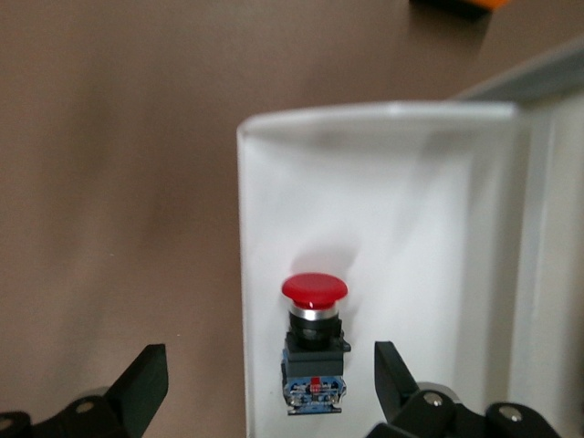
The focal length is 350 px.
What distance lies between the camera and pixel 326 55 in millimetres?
353

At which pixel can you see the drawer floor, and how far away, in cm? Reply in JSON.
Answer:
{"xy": [392, 202], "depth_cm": 22.9}

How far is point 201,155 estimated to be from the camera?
0.357m

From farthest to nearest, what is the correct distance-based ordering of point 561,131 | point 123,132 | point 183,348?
point 183,348 → point 123,132 → point 561,131

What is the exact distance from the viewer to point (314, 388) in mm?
237

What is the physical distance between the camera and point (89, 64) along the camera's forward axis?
0.335 m

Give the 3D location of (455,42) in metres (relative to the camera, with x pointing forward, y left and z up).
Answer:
(0.357, -0.165, 0.182)

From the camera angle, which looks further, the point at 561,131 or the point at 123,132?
the point at 123,132

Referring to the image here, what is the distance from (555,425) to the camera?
7.70 inches

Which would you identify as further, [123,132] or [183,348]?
[183,348]

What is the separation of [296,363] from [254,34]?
11.88 inches

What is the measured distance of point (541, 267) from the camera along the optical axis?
0.208 metres

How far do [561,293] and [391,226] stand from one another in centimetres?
10.0

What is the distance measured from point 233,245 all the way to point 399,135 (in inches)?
8.55

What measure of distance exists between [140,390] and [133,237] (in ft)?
0.867

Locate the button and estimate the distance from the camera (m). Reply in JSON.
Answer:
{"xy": [315, 338], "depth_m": 0.226}

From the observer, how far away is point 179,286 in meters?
0.372

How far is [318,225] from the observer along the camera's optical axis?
0.229m

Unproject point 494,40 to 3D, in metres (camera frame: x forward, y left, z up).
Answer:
(0.359, -0.205, 0.185)
